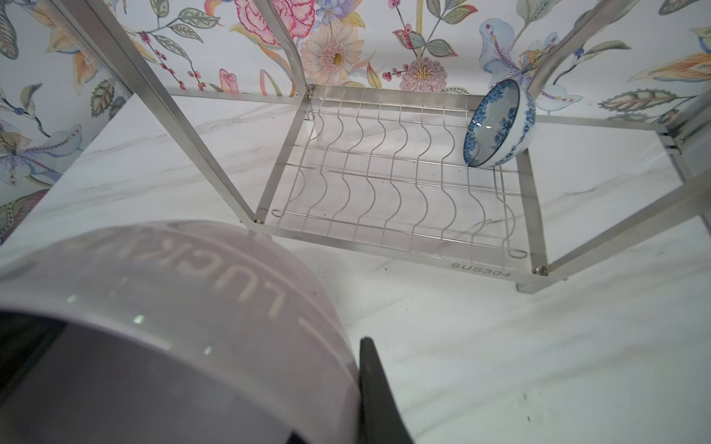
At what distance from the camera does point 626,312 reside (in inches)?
12.18

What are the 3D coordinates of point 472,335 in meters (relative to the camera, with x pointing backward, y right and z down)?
(-0.313, 0.160, 0.148)

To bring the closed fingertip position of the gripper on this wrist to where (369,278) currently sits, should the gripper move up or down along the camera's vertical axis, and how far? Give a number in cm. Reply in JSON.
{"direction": "down", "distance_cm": 4.1}

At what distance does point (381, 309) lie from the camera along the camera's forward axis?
1.105 ft

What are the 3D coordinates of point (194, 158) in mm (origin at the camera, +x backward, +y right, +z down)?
(-246, -151, -48)

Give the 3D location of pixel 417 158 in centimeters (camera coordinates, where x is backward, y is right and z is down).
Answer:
(-44.0, 12.6, -8.7)

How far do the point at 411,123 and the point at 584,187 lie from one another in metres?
0.29

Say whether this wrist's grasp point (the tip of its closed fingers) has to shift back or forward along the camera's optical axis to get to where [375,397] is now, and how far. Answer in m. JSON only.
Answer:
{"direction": "back", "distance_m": 0.030}

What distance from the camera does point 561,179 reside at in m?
0.41

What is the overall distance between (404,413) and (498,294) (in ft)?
0.61

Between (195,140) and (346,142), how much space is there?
0.29m

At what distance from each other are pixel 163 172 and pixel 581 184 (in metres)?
0.75

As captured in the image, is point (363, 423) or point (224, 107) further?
point (224, 107)

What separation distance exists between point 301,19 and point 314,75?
10.1 centimetres

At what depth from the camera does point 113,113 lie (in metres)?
0.64

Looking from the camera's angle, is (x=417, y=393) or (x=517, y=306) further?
(x=517, y=306)

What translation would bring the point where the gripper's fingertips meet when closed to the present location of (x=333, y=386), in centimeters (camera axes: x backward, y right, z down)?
(3.9, -0.2, -1.4)

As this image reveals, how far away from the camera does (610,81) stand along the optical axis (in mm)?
441

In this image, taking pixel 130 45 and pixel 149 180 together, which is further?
pixel 149 180

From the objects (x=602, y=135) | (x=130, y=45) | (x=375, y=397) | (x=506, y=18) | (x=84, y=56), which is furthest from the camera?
(x=84, y=56)

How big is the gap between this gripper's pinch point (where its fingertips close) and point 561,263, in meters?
0.28

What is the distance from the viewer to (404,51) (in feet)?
1.56

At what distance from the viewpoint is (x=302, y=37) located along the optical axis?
0.49 meters

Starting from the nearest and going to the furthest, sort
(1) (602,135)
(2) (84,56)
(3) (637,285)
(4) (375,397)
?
(4) (375,397) → (3) (637,285) → (1) (602,135) → (2) (84,56)

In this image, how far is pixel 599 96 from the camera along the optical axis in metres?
0.46

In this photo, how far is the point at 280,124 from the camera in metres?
0.53

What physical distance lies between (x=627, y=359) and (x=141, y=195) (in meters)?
0.76
